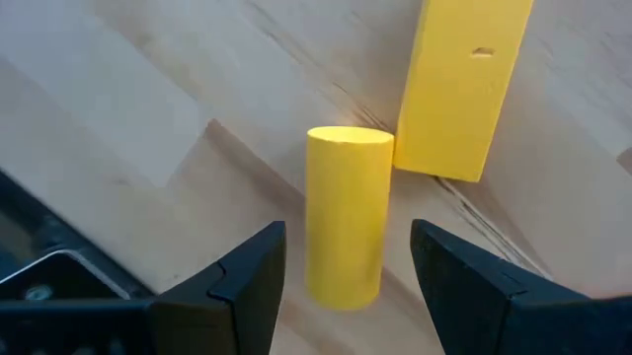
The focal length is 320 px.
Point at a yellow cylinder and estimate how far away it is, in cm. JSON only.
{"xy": [350, 151], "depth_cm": 9.4}
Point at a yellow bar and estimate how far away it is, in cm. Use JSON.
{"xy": [470, 30], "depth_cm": 9.3}
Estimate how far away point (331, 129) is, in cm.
11.3
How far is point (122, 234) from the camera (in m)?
0.155
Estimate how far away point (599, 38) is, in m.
0.100
